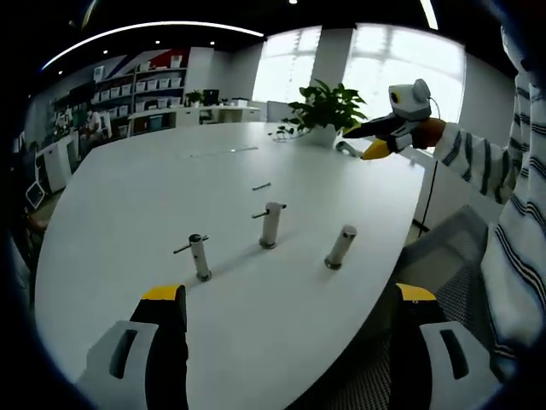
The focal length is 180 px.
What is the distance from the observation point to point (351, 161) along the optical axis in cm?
75.8

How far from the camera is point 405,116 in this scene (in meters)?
0.242

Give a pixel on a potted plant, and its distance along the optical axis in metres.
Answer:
(329, 107), 0.783 metres

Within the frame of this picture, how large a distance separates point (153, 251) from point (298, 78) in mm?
3636

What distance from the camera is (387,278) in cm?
23.1

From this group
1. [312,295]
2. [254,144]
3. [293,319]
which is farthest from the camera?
[254,144]

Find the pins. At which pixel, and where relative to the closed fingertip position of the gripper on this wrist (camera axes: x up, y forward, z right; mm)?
[270, 225], offset (37, 115, -23)

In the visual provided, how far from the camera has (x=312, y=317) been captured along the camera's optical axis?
6.81 inches

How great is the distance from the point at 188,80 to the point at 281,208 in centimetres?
547.9

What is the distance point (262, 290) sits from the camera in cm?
19.3

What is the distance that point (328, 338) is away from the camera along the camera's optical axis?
0.500 ft

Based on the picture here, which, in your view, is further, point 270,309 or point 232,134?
point 232,134

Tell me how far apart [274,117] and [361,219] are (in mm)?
1567

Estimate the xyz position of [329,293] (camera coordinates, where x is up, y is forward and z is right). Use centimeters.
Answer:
(-10.5, 20.3, 5.5)

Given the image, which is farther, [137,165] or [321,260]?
[137,165]

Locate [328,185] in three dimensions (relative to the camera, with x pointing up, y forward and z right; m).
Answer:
(0.061, 0.469, 0.115)

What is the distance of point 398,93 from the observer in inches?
8.66

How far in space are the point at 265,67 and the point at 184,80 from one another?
227.4 cm

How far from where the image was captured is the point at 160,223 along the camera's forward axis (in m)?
0.242
